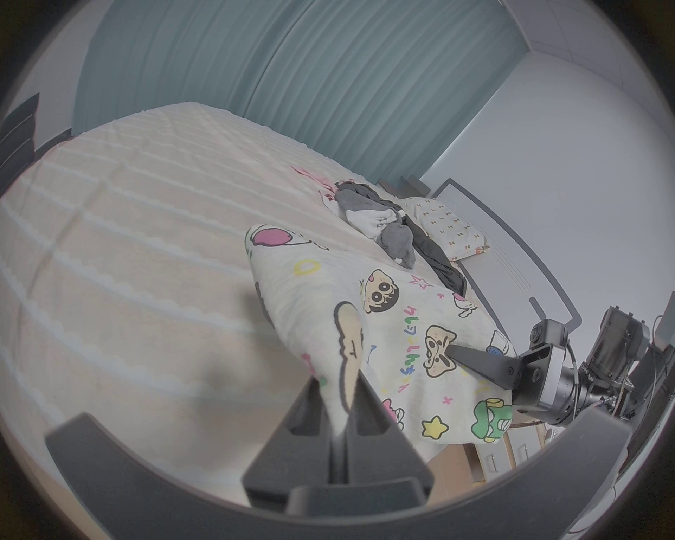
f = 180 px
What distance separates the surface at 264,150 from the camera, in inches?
22.3 inches
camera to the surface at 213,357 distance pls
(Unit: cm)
14.8 centimetres
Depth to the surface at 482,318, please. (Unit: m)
0.146 metres
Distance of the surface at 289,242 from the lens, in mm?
99 millimetres
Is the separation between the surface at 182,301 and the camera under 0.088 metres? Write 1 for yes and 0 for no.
0
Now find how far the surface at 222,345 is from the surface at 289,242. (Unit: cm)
14.5 centimetres
